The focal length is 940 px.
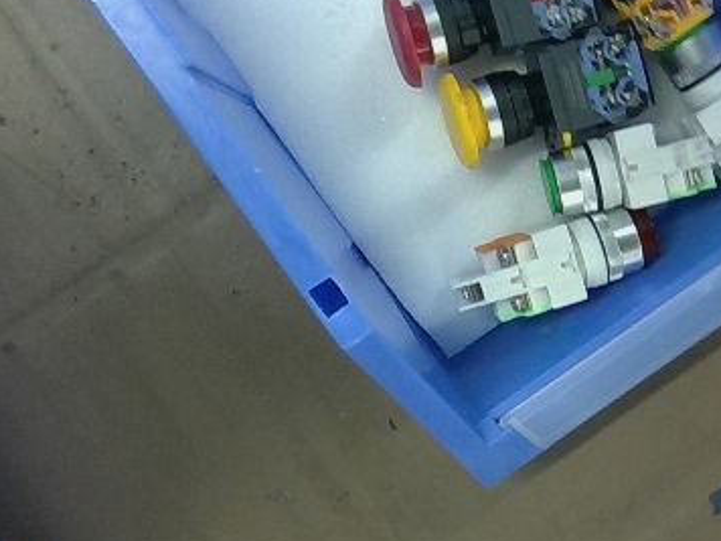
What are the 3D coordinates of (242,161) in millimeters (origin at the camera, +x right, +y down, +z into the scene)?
(-35, -33, 284)

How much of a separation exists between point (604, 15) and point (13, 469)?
1.069ft

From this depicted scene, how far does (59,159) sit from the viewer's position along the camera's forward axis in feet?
1.39

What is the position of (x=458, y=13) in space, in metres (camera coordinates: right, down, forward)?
(0.037, -0.098, 0.354)

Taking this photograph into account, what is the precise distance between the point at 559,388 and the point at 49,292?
23.1 cm

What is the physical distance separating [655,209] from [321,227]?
0.15 metres

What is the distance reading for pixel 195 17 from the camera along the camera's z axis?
39.4 centimetres

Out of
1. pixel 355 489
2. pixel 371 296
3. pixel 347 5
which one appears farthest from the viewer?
pixel 355 489

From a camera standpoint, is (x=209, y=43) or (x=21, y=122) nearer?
(x=209, y=43)

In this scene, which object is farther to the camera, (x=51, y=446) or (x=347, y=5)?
(x=51, y=446)

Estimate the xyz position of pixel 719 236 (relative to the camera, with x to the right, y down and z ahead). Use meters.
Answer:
(0.136, -0.013, 0.347)

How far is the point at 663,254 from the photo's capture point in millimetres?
362

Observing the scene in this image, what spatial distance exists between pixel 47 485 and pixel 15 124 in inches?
6.44

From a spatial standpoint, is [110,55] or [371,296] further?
[110,55]

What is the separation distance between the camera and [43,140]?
16.70 inches

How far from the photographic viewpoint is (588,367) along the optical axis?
0.35 metres

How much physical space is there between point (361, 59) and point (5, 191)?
0.557 feet

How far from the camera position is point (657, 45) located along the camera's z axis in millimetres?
350

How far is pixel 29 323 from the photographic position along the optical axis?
0.43 metres

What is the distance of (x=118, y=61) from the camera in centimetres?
41.9

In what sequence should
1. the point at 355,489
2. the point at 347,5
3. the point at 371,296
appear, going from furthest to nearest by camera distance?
1. the point at 355,489
2. the point at 347,5
3. the point at 371,296

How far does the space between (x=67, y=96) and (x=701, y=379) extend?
0.31 metres

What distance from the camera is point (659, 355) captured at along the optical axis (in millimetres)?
356
